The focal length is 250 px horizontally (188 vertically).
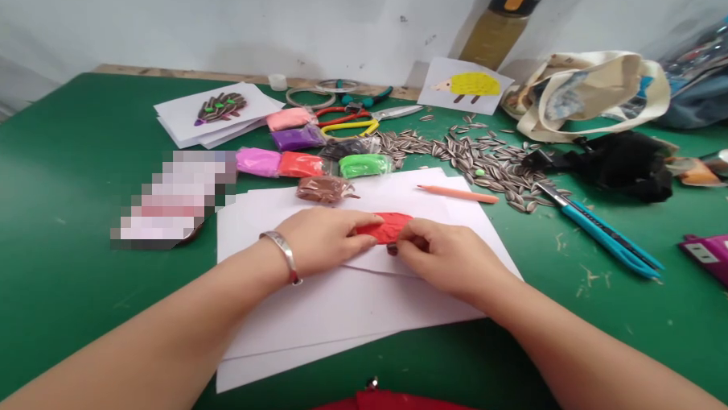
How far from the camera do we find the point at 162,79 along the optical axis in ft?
1.432

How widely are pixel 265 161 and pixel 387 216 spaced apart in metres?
0.184

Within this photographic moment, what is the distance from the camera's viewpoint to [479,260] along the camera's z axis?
0.217m

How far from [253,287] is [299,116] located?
0.325m

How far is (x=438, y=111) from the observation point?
0.434m

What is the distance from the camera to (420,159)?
37.3 cm

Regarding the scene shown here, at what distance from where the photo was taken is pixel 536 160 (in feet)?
1.146

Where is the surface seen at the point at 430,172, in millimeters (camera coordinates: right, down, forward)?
(98, -63, 359)

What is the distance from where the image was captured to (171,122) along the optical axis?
0.338 meters

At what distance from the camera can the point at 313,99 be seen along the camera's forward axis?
441 millimetres

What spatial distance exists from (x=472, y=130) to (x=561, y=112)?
14.7 cm

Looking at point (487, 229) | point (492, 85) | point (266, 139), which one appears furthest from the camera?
point (492, 85)

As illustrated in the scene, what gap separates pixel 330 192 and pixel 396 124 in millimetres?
217

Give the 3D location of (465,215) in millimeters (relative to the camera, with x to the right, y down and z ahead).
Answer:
(131, 16, 325)

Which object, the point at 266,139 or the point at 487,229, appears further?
the point at 266,139

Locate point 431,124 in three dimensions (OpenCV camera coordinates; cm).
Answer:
(12.0, -18.9, 41.6)

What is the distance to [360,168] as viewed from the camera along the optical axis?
325 millimetres

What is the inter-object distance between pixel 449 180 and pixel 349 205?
152mm

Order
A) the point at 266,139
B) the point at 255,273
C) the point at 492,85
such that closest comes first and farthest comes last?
the point at 255,273 < the point at 266,139 < the point at 492,85

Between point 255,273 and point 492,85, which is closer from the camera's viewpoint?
point 255,273

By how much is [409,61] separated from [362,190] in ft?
1.191

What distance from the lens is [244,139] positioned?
1.202ft
